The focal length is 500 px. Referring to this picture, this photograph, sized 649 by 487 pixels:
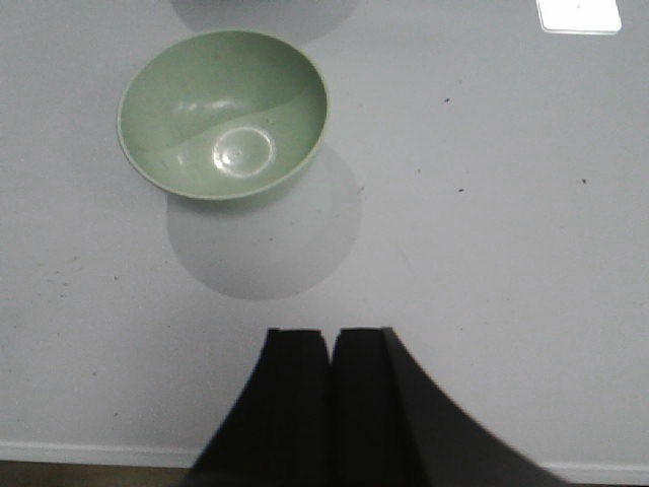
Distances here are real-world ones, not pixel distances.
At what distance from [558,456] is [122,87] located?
397 mm

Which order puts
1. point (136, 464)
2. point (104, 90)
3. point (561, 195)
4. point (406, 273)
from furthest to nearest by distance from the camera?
point (104, 90) → point (561, 195) → point (406, 273) → point (136, 464)

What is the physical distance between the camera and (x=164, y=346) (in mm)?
314

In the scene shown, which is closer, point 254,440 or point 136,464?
point 254,440

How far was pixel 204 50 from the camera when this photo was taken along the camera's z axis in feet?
1.20

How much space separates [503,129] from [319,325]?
0.20m

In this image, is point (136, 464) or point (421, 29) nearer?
point (136, 464)

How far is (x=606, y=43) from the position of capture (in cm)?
41.5

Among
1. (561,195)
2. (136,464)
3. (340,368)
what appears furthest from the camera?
(561,195)

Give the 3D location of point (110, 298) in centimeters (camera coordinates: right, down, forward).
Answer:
(-13.7, 4.4, 32.6)

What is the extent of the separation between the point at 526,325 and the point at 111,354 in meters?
0.26

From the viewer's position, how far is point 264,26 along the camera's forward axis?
0.43 meters

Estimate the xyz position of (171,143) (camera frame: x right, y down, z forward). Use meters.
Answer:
(-0.112, -0.066, 0.376)

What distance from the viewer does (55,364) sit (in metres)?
0.31

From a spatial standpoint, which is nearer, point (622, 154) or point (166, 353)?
point (166, 353)

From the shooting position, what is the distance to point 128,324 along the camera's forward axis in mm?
319

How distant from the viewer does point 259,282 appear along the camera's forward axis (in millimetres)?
331

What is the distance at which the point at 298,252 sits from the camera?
13.37 inches

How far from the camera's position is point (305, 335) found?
10.7 centimetres

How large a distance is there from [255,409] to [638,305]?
32.1 cm

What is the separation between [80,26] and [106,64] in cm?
5.0

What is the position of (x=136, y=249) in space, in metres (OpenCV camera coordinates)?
(-0.126, 0.012, 0.341)

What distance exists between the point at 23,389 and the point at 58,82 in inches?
9.33
